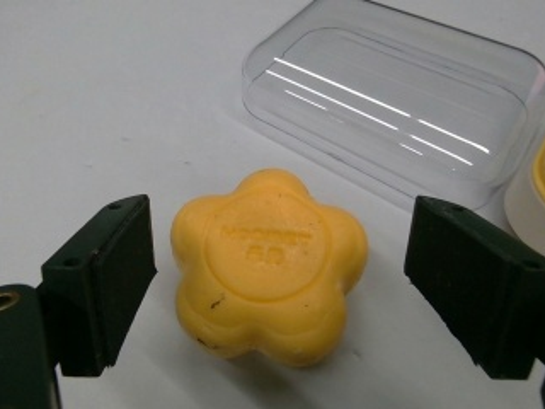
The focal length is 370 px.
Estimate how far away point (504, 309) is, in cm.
6.8
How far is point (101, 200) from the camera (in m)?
0.163
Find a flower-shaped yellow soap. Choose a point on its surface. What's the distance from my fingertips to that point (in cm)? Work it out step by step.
Where the fingertips would meet: pixel (277, 225), depth ~ 11.2 cm
Flower-shaped yellow soap: pixel (271, 247), depth ~ 10.9 cm
Ahead = object depth - fingertip depth = 10.9 - 11.2 = -0.3 cm
Right of the fingertips ~ -0.2 cm
Down from the fingertips ~ 0.6 cm
Distance = sqrt(ahead**2 + right**2 + down**2) = sqrt((-0.3)**2 + (-0.2)**2 + 0.6**2) = 0.7 cm
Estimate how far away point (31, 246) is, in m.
0.152
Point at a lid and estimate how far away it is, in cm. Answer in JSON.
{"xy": [395, 96], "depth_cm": 19.4}
